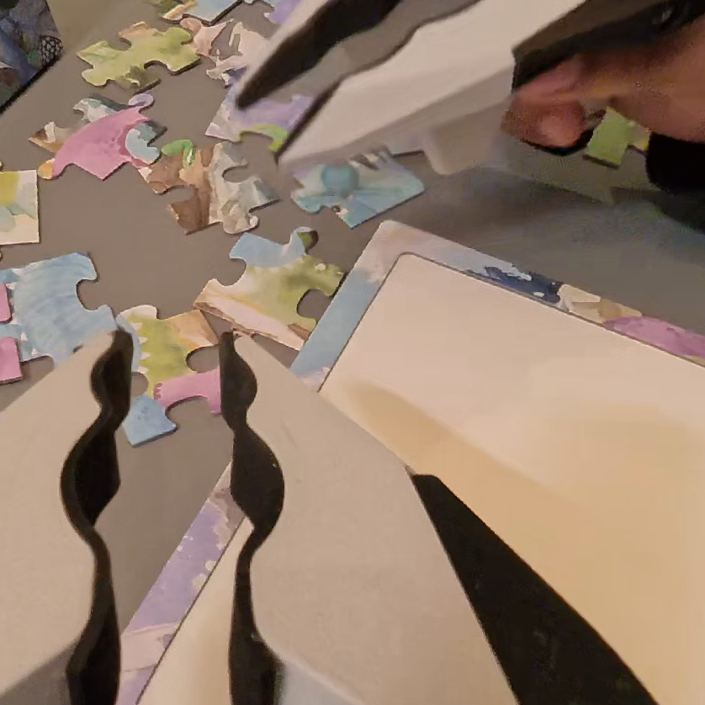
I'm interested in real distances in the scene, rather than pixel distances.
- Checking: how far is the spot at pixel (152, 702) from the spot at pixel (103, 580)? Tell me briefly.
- About 119 millimeters.
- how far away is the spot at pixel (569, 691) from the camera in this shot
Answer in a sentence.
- It's about 72 millimeters away.
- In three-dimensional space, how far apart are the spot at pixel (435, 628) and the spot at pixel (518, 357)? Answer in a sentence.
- The distance is about 202 millimeters.
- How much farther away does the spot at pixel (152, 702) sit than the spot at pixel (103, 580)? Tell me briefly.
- About 94 millimeters further away.
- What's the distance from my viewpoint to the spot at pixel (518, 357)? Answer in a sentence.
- The depth is 271 millimeters.
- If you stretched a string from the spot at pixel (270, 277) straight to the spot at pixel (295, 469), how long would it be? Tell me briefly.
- Around 183 millimeters.
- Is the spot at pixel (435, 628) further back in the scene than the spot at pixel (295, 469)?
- No.
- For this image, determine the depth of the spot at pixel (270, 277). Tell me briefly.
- Depth: 272 millimeters.
